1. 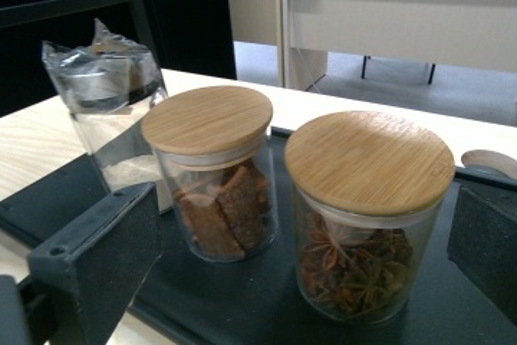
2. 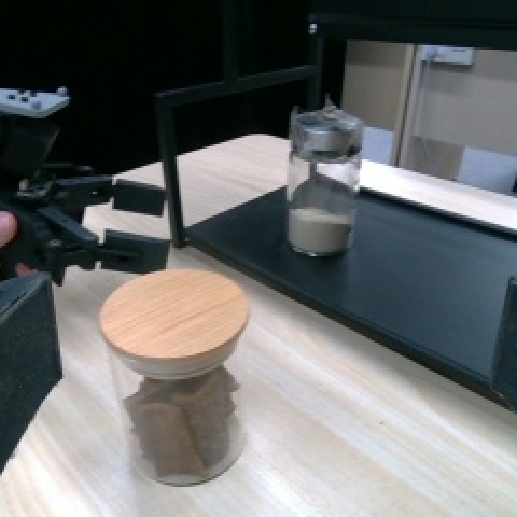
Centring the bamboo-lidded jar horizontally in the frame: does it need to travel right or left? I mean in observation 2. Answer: right
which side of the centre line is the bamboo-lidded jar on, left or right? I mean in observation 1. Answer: right
